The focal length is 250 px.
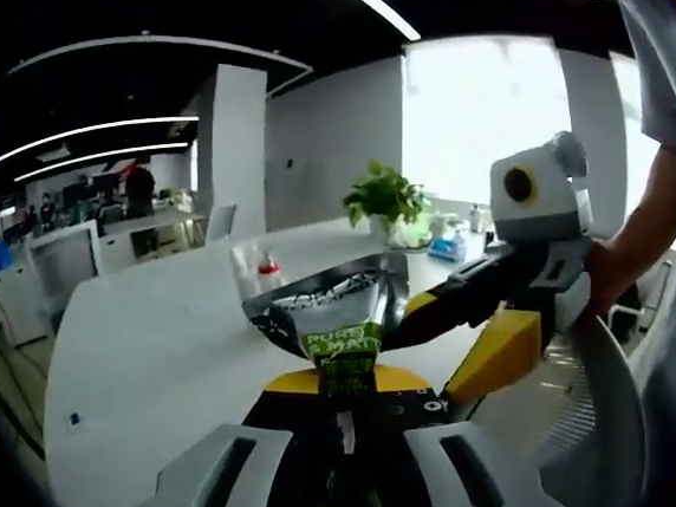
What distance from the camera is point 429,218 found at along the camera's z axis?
124.1 cm

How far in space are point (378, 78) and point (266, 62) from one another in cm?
149.9

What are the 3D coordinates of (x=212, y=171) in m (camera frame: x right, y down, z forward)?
(-1.437, -0.917, 2.489)

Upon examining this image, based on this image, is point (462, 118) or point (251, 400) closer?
point (251, 400)

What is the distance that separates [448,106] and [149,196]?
14.900 ft

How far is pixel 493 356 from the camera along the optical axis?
0.075m

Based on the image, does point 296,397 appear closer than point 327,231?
Yes

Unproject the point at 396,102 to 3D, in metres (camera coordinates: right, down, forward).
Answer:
(0.629, -1.673, 2.359)

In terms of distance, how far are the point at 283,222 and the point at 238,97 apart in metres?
2.024

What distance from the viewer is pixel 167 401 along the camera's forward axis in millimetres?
267

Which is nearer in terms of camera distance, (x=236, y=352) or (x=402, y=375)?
(x=402, y=375)

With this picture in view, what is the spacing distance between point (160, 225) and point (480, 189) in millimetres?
3114

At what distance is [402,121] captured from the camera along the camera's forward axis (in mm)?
2378

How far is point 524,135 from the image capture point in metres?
1.637

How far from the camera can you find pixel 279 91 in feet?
11.264

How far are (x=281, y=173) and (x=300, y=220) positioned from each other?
83.0 centimetres

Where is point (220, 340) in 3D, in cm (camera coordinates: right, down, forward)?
(-23.3, 17.2, 43.5)

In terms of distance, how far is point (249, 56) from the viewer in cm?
220.9

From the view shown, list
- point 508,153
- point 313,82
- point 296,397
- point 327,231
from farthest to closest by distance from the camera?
point 313,82 > point 508,153 > point 327,231 > point 296,397

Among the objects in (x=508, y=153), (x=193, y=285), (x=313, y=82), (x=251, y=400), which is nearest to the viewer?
(x=251, y=400)

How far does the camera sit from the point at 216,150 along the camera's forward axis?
2.457 metres

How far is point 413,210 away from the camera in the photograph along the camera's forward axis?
3.664ft

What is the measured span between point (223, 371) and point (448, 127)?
2.634 meters
